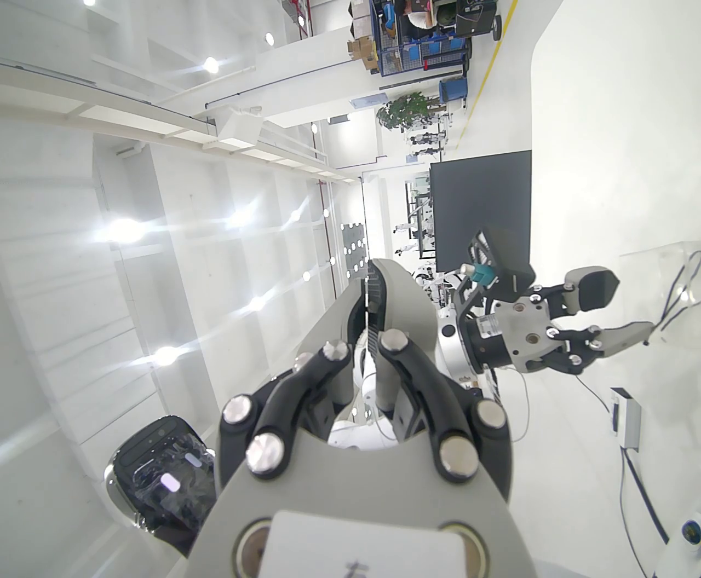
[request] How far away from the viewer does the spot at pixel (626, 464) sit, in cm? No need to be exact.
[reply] 125 cm.
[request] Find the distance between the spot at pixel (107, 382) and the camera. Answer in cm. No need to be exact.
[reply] 277 cm.
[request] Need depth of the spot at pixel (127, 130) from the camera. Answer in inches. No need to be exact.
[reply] 126 in.
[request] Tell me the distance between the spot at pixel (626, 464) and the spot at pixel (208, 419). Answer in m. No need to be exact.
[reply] 4.67 m.
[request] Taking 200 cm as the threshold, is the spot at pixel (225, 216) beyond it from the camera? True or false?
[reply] True.
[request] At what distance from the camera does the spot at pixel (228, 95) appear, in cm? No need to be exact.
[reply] 460 cm.
